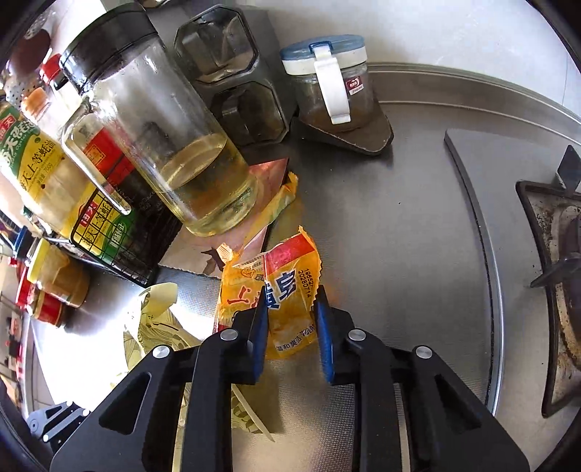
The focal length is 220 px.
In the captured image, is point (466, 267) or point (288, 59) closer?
point (466, 267)

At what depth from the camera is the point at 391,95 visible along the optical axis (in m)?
0.229

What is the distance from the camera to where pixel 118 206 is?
0.108 m

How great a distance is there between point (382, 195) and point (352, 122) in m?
0.084

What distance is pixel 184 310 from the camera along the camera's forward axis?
0.164m

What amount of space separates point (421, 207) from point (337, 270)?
83 mm

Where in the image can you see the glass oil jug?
(166, 145)

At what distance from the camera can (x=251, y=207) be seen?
0.185m

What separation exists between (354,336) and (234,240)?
0.131 m

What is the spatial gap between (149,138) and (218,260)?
10.6 cm

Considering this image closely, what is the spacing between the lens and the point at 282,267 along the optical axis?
0.107 metres

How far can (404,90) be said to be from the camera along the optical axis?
21.7 centimetres

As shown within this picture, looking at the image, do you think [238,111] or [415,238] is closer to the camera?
[415,238]

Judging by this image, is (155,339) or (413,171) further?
(413,171)

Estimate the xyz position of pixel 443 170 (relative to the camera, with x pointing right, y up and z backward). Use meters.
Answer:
(0.138, 0.061, -0.160)

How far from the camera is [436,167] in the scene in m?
0.164

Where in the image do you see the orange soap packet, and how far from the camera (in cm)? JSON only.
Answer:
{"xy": [279, 287], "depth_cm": 10.4}

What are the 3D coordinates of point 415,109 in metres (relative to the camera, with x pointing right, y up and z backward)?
(0.160, 0.165, -0.218)

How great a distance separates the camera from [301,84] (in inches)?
6.85
